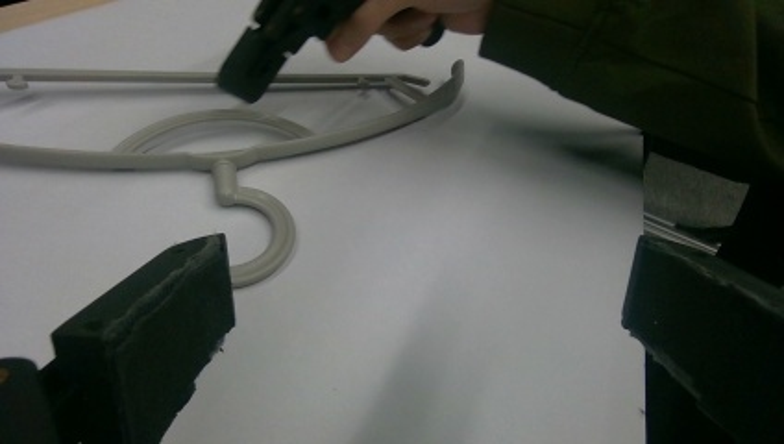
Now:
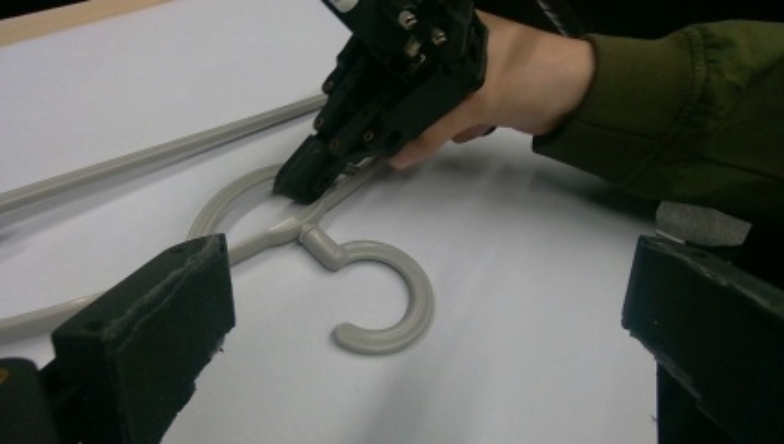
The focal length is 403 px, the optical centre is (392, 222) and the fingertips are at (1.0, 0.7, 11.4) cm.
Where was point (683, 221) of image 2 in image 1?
[670, 204]
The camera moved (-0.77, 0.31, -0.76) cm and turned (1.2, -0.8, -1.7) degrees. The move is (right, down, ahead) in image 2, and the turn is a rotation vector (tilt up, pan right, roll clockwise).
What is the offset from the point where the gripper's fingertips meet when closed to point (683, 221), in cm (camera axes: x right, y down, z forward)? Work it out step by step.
Match in image 1: (670, 204)
Lens distortion: small
Without the rotation = (670, 204) rotated by (-1.2, 0.8, 1.7) degrees = (679, 221)
Shift in x = 679 − 683 = -4 px, too small to triangulate
Estimated depth ≈ 29.0 cm
Right of the camera ≈ 21.2 cm
Down from the camera ≈ -0.1 cm
Offset = (right, down, depth) − fingertips = (21.2, -0.1, 29.0) − (1.0, 0.7, 11.4) = (20.2, -0.8, 17.6) cm
Would the fingertips close on that exact spot? no
